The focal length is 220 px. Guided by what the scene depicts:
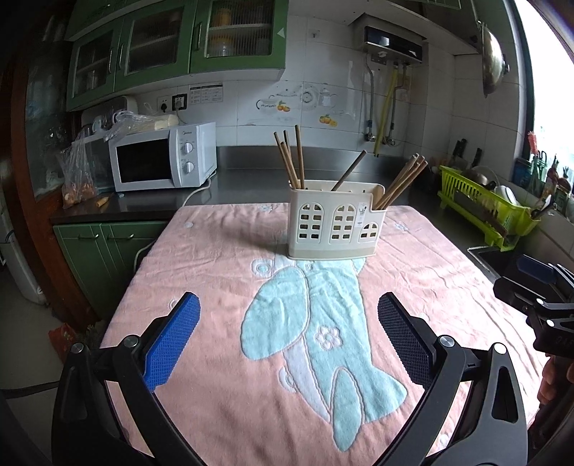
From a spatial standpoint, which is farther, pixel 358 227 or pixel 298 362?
pixel 358 227

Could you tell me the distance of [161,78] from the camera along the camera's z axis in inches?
23.46

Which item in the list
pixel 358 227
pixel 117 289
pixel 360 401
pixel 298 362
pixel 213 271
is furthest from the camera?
pixel 117 289

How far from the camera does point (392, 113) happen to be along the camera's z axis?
1025mm

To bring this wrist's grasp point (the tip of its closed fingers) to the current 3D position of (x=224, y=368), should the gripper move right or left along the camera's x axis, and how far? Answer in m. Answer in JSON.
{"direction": "left", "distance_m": 0.079}

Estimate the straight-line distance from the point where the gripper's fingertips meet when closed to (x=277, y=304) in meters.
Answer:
0.21

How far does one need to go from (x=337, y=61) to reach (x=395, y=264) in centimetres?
106.6

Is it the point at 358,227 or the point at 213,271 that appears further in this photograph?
the point at 358,227

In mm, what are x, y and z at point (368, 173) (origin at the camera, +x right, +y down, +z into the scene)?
(465, -340, 1202)

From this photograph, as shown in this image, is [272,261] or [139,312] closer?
[139,312]

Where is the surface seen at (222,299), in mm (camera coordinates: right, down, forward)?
(-106, 107, 327)

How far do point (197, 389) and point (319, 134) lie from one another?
1172 millimetres

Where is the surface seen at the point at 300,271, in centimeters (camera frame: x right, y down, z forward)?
(2.1, 7.4, 40.4)

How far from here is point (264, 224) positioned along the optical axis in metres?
0.55

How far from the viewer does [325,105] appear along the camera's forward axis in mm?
1017

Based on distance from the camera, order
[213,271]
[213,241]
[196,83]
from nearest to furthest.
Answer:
[213,271]
[213,241]
[196,83]

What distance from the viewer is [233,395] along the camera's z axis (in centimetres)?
19.5

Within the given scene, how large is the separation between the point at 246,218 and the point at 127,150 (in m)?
0.63

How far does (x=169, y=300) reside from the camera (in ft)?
1.01

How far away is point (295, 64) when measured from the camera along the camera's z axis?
88.8cm

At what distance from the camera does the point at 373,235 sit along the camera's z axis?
42.8cm

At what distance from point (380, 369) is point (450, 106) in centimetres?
138.7

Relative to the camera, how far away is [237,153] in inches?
42.40

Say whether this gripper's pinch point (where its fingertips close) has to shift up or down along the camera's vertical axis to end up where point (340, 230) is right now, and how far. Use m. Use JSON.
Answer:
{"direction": "up", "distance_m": 0.036}

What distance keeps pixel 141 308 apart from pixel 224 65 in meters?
0.80

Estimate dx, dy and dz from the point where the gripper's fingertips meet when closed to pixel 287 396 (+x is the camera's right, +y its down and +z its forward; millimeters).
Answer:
(-2, 153, 70)

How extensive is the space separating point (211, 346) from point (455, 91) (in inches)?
61.39
